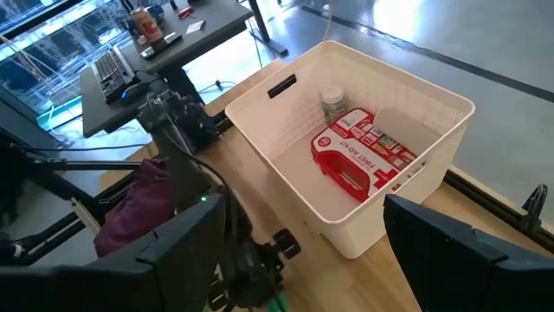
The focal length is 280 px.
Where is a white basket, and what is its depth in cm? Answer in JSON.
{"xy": [424, 113], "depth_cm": 52.4}
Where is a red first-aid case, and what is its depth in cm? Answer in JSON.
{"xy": [358, 155], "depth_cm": 59.1}
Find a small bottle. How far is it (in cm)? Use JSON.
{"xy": [333, 100], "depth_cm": 68.5}
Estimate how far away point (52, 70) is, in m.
3.28
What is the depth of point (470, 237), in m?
0.07
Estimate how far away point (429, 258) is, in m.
0.08
